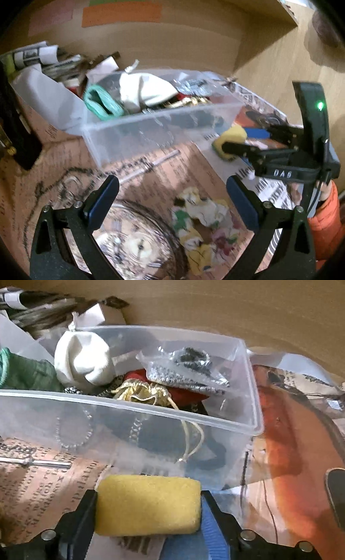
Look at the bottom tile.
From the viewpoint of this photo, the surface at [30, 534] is 11.0 cm away.
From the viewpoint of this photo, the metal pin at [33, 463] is 16.5 cm away.
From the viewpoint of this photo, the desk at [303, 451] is 19.1 cm away.
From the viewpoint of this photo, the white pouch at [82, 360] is 19.1 cm away.
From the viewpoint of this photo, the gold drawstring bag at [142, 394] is 15.3 cm away.
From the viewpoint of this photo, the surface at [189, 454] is 13.5 cm away.
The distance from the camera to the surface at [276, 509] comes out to 14.0 cm.
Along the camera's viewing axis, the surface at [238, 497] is 15.1 cm out.
